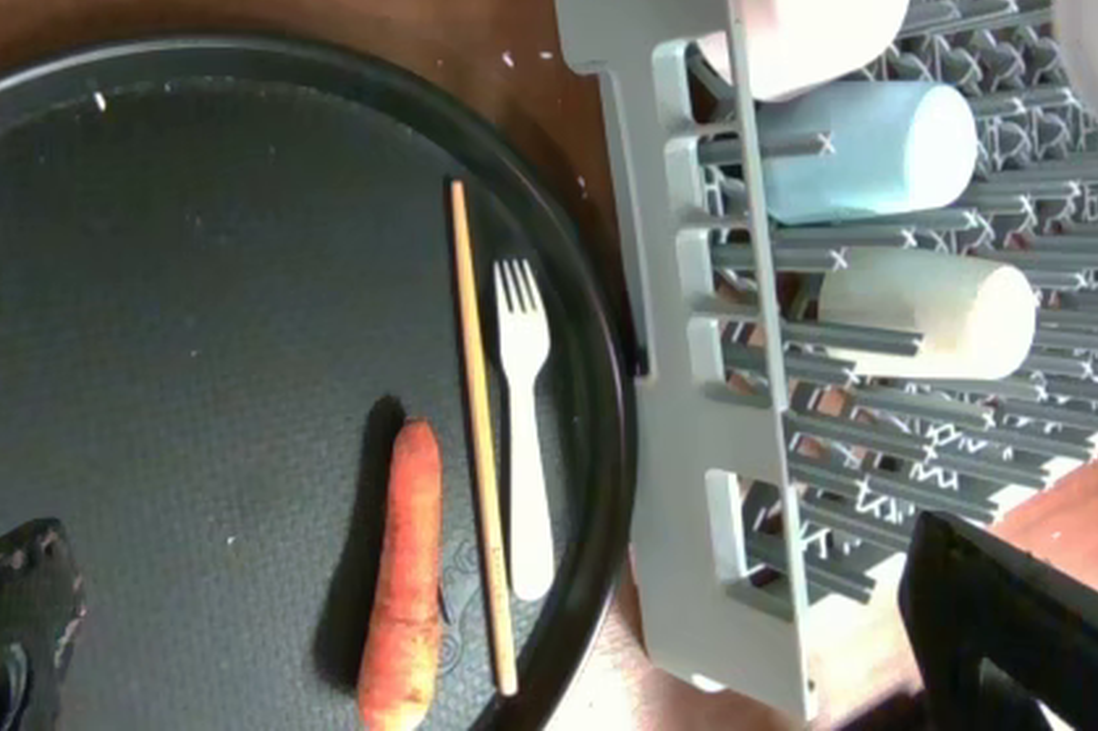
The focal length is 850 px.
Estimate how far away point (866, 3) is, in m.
0.378
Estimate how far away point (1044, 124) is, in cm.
59.7
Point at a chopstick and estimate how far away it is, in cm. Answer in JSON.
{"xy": [457, 189], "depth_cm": 37.7}
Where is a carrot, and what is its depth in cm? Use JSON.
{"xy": [404, 630], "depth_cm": 34.8}
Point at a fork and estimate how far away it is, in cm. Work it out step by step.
Position in the image: (522, 313)
Edges: (520, 260), (534, 597)
Span in the image = √((534 - 520)² + (597 - 260)²) = 337 px
Real span ≈ 16.0 cm
Distance = focal length × real span / span in the image = 850 × 16.0 / 337 = 40.4 cm
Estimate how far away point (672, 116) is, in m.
0.368
